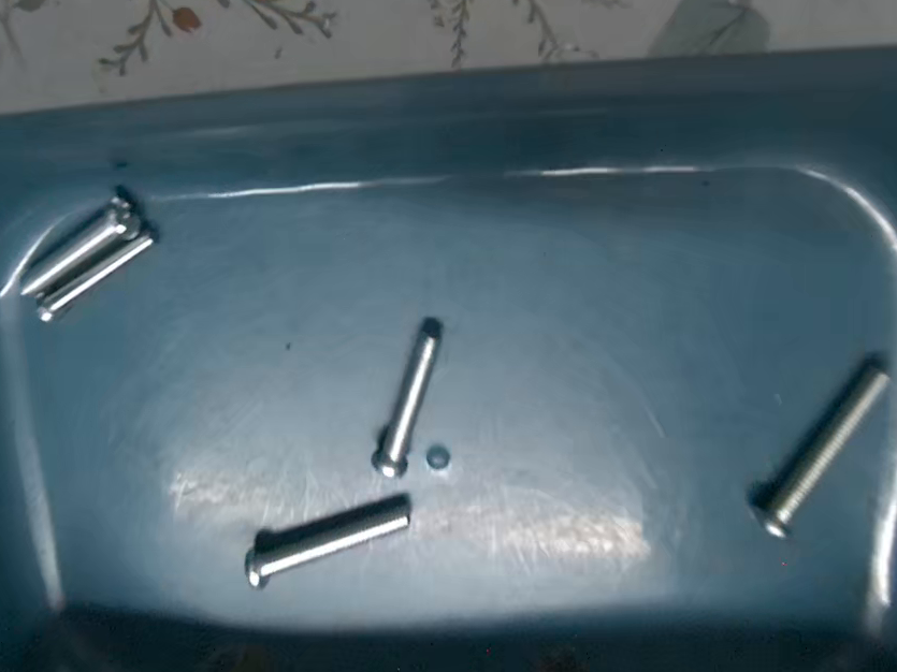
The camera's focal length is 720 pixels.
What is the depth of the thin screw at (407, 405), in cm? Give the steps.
Physical size ≈ 3.8 cm
Edge pixels: (385, 476), (436, 320)
Size in the image = sqrt((436 - 385)^2 + (476 - 320)^2) = 164 px
Distance from the camera = focal length * physical size / size in the image = 720 * 3.8 / 164 = 16.7 cm
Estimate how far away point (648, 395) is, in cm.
17.1
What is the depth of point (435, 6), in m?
0.161
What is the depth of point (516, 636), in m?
0.188
